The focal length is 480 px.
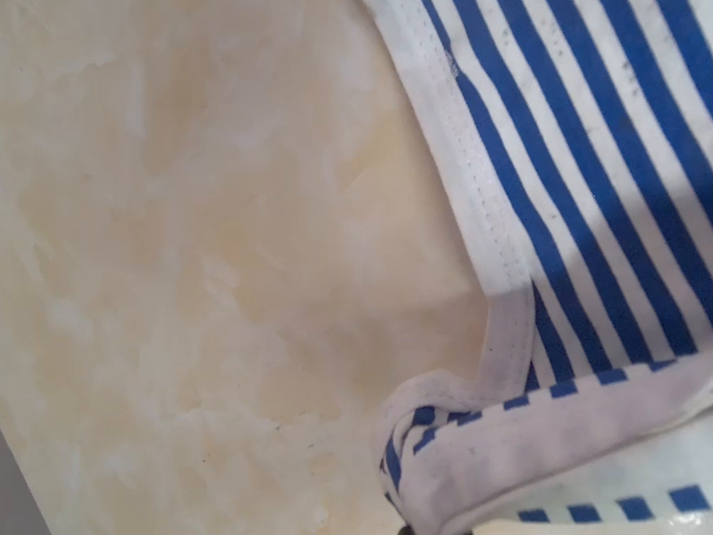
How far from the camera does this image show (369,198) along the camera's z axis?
0.137 m

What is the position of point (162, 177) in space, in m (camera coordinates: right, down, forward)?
(-0.064, -0.028, 0.174)

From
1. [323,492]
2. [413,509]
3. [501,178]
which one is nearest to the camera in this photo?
[413,509]

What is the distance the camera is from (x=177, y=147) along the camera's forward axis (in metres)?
0.169

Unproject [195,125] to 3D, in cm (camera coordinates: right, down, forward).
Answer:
(-5.0, -4.3, 16.4)

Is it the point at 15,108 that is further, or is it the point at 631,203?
the point at 15,108

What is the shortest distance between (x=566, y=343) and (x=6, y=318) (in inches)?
9.16

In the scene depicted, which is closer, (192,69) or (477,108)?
(477,108)

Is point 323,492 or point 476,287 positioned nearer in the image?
point 476,287

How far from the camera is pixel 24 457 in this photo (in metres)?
0.238

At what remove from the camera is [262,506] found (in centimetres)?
17.3

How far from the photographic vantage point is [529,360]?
116 mm

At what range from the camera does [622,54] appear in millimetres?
99

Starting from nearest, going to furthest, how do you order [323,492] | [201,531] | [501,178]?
[501,178] → [323,492] → [201,531]

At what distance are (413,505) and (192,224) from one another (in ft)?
0.387

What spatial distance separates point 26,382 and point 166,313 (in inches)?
3.65

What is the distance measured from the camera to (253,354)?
0.165 metres

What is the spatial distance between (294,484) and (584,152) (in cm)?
13.3

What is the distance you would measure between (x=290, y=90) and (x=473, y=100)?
0.184 feet

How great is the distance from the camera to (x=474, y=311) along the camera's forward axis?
4.95 inches

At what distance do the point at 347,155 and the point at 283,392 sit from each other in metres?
0.075

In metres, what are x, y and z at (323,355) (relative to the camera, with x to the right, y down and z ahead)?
(-0.009, 0.026, 0.152)

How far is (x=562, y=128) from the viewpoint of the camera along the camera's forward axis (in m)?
0.107
